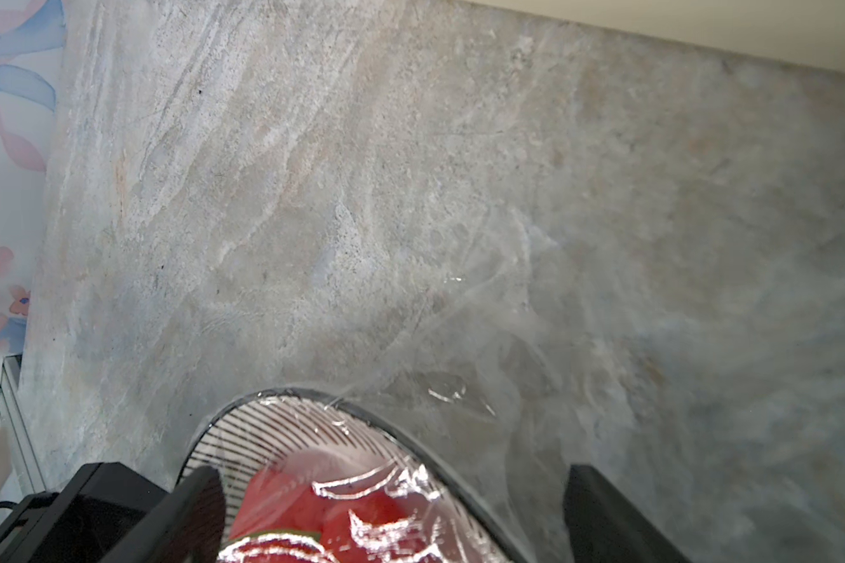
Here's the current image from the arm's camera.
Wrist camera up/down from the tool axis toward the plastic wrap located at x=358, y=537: down
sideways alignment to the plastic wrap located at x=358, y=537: left 0.014 m
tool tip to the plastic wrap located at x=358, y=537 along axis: 0.015 m
